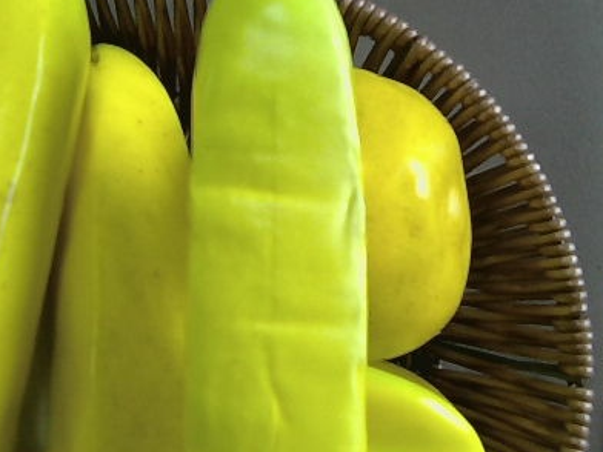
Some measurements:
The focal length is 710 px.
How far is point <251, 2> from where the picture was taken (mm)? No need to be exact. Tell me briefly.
Roughly 134 mm from the viewpoint.

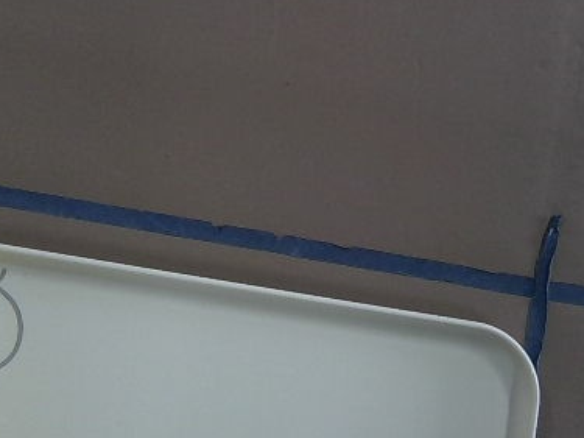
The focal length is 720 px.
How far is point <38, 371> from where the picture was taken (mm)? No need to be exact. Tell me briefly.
Roughly 354 mm from the viewpoint.

